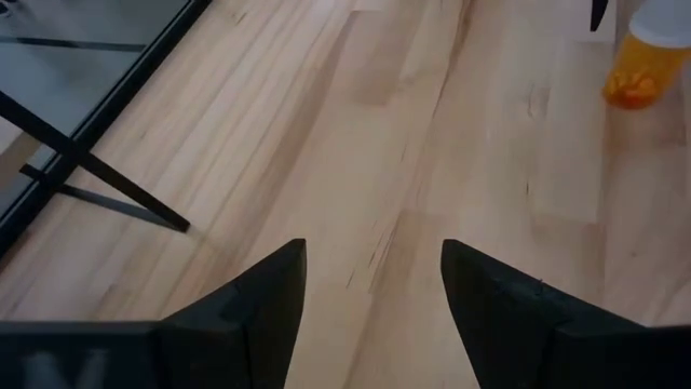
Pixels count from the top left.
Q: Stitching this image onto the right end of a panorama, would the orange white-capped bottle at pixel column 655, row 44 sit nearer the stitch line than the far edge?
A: no
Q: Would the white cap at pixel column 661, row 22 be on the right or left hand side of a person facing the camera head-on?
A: left
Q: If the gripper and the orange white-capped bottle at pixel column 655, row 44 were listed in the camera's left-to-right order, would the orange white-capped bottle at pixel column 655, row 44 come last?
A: yes
